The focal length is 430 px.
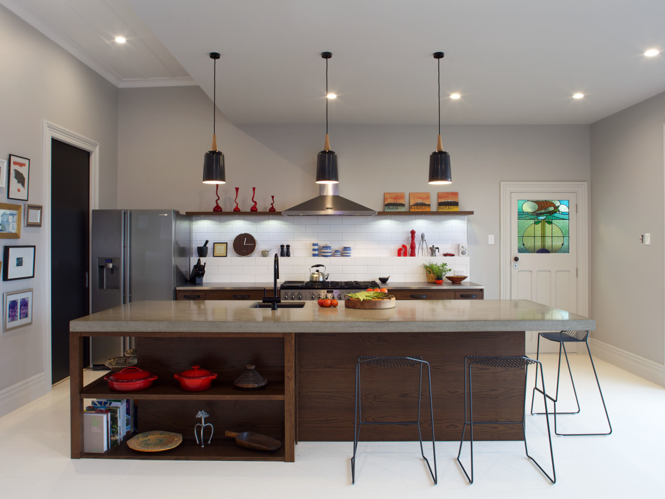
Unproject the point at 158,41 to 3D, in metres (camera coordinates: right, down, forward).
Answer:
(-1.71, -2.05, 4.20)

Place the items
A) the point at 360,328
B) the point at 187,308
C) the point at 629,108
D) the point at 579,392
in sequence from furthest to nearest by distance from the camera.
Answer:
the point at 629,108
the point at 579,392
the point at 187,308
the point at 360,328

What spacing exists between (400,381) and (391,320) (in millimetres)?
612

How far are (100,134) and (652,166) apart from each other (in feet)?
19.6

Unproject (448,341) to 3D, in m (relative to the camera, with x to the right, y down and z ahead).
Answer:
(0.79, 0.63, 2.96)

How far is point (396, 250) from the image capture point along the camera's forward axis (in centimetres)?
552

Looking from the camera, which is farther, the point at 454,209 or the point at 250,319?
the point at 454,209

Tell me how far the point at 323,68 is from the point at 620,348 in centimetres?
445

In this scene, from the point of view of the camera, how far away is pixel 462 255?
5454 mm

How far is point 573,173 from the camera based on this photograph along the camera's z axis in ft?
18.1

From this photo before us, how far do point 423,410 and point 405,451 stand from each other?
0.30m

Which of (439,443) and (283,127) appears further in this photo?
(283,127)

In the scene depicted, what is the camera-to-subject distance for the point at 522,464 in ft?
8.82

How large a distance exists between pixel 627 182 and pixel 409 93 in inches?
105

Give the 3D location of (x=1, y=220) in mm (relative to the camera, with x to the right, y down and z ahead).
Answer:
(-2643, -228, 3366)

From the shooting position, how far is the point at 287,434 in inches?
106

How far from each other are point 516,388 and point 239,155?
4068 millimetres

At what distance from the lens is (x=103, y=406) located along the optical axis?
279cm

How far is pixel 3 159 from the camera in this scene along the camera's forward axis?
340cm

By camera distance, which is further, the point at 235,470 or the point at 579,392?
the point at 579,392

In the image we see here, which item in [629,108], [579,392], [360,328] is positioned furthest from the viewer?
[629,108]

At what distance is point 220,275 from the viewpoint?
17.6 feet

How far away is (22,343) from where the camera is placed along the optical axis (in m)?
3.61
